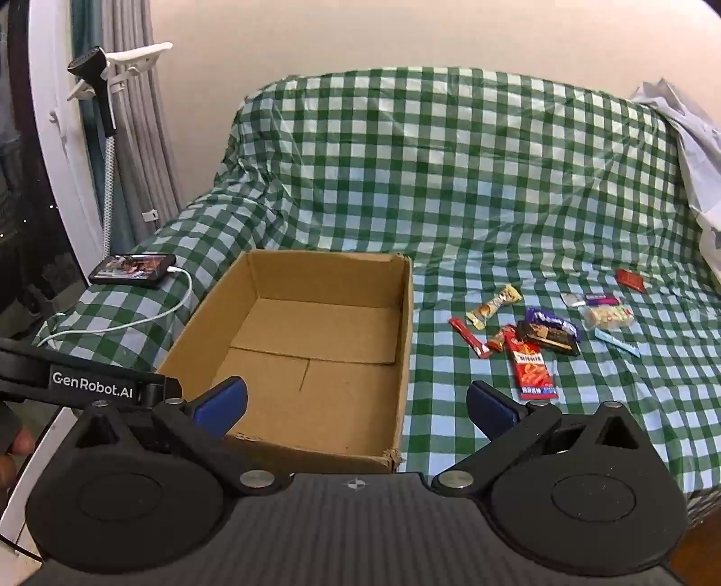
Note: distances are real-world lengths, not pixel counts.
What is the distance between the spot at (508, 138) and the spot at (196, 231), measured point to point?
~68.5 cm
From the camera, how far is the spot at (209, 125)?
~89.3 cm
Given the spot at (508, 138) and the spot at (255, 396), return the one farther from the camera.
the spot at (508, 138)
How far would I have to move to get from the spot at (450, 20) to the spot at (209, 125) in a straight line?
~77.3 cm
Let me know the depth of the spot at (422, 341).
~53.8 cm
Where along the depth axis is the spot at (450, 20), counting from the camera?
~60.0 cm
